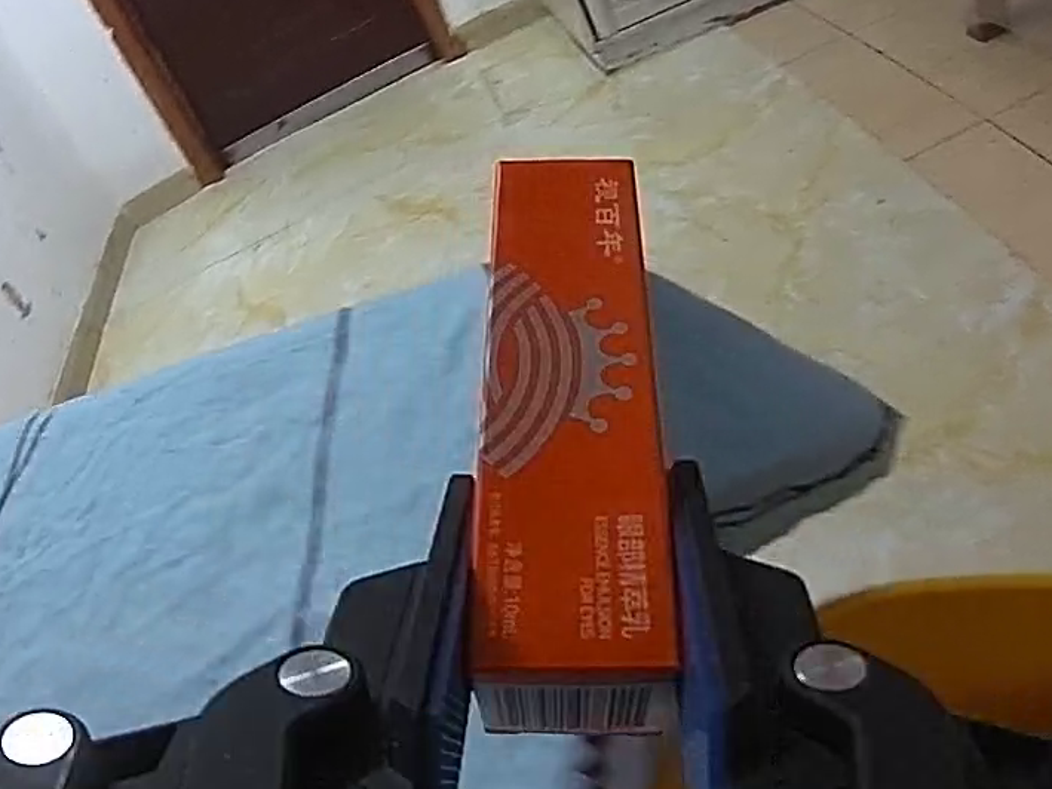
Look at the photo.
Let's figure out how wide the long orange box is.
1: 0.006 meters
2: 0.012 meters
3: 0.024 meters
3

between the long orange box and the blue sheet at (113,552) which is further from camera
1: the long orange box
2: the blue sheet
2

